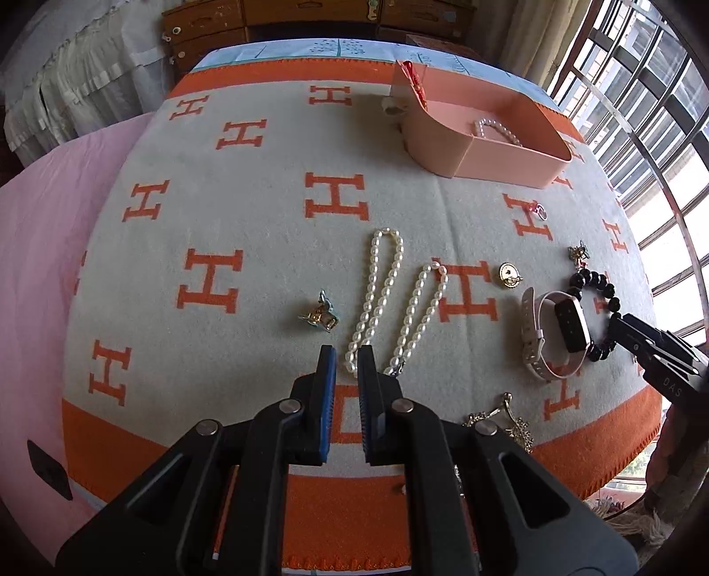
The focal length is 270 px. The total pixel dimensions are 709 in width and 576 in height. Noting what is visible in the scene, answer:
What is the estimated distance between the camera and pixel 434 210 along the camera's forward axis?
7.74 inches

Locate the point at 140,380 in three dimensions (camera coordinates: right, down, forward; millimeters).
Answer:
(-140, 69, 136)

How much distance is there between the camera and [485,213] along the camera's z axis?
200 millimetres

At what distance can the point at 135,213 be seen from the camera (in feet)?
0.600

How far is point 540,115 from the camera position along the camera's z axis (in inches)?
8.52

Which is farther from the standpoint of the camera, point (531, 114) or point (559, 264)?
point (531, 114)

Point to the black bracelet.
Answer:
(594,283)

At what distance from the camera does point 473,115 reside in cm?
25.5

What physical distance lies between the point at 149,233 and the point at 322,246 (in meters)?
0.144

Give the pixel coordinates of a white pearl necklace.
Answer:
(370,286)

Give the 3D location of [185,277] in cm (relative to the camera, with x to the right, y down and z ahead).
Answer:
(-11.1, -0.1, 16.5)

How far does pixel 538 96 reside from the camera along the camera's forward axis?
0.332 m

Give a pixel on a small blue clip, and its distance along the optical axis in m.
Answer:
(321, 312), 0.150 m

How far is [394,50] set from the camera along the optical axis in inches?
12.83

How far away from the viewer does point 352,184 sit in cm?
20.1

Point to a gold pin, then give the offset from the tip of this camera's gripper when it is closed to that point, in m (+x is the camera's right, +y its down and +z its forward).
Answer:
(509,274), offset (0.119, -0.037, 0.046)

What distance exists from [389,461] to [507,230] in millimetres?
200

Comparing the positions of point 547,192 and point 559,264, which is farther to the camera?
point 547,192

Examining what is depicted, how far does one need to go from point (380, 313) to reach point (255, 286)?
8.0 centimetres

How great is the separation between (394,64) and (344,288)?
335 mm

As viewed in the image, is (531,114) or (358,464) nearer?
(358,464)
